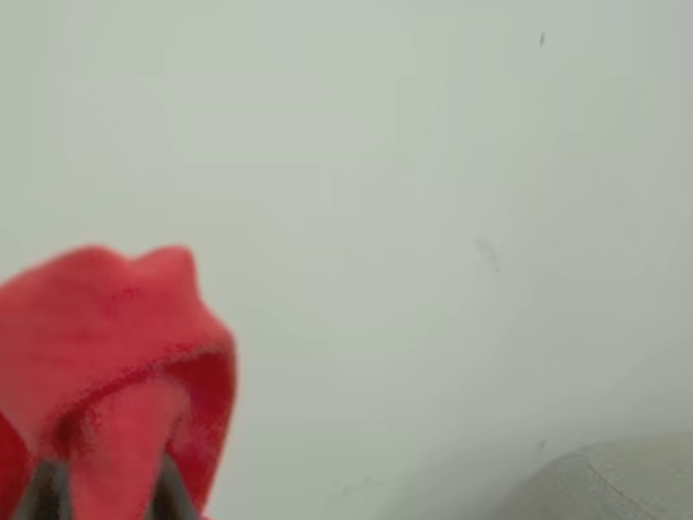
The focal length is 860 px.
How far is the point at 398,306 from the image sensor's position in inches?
29.62

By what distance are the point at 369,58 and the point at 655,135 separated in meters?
0.279

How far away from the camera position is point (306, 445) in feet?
2.493

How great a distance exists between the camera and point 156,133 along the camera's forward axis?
0.601 m

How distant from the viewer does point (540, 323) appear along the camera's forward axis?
834mm

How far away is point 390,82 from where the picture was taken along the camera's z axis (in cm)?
67.9

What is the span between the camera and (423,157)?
714 millimetres

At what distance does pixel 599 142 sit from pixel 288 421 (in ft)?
1.089

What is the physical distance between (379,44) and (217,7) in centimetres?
12.6

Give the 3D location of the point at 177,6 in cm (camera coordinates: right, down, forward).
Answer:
(-11.0, -16.6, 58.2)

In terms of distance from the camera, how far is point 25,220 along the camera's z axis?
57.1 cm

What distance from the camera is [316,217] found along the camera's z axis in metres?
0.687

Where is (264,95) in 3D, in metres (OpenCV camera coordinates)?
(-0.059, -0.115, 0.633)

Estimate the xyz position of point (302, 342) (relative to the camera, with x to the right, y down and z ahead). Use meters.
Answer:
(-0.034, 0.067, 0.721)

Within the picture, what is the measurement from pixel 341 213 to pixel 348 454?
0.227m

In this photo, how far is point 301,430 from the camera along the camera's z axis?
75.1cm
